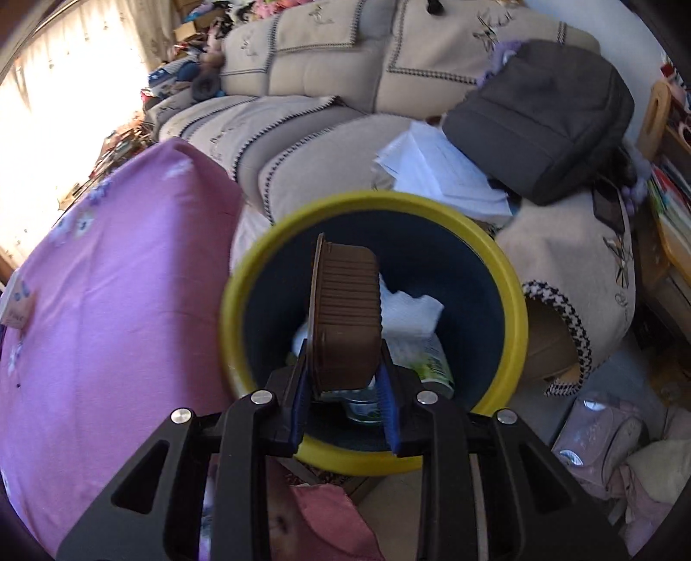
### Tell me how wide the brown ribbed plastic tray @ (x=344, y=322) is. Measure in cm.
I'd estimate 3.0 cm.

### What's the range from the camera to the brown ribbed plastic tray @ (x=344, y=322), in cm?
It's 10.9 cm away.

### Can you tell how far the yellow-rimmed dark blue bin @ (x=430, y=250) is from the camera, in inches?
I'd say 9.8 in.

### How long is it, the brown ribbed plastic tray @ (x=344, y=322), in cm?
Approximately 6.9 cm.

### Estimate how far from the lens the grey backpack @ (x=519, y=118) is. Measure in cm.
Estimated at 33.4 cm.

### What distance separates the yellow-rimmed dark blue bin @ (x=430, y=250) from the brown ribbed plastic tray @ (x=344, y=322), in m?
I'd say 0.171 m.

